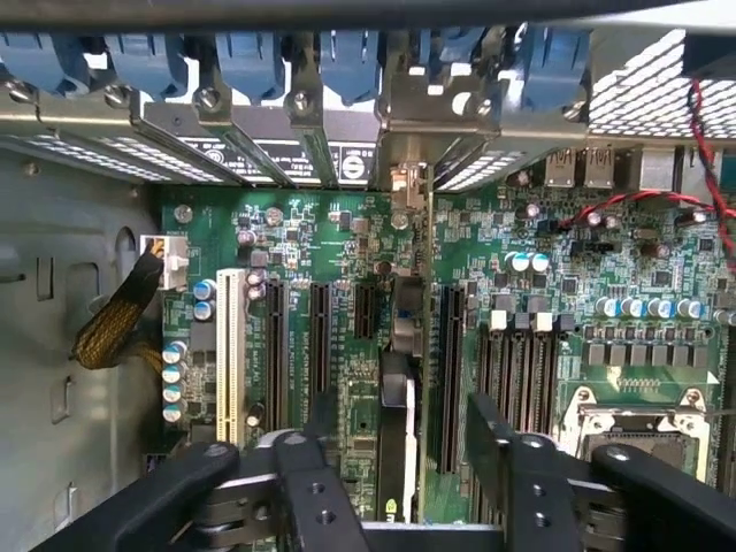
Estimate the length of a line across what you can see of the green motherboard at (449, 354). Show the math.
Physical span ≈ 26.3 cm
Edge pixels: (188, 355), (726, 353)
Span in the image = √((726 − 188)² + (355 − 353)²) = 538 px
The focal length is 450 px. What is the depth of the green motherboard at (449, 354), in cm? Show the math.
Depth = focal length × physical span / span in the image = 450 × 26.3 / 538 = 22.0 cm
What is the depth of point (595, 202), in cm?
21.3
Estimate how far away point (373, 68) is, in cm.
8.9
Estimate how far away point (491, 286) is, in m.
0.216
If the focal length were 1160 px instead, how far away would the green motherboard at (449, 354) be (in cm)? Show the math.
Depth = focal length × physical span / span in the image = 1160 × 26.3 / 538 = 56.7 cm
